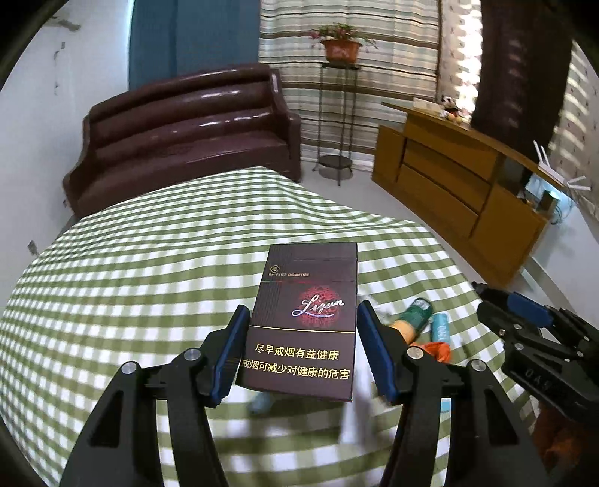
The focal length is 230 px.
How much distance lies between the spot at (329,434) and the spot at (353,325), point to point in inches? Answer in JSON.
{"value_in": 3.5}
Taking depth into account, what's the distance between the spot at (466,356) and the spot at (250,407) in inches? Answer in JSON.
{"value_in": 7.1}
Find how much deeper the spot at (338,263) is than the spot at (353,325) in this image. In inches, please. Answer in JSON.
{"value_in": 1.0}
Check whether the distance from the camera to the spot at (189,169) is below 20 in. Answer in JSON.
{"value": false}
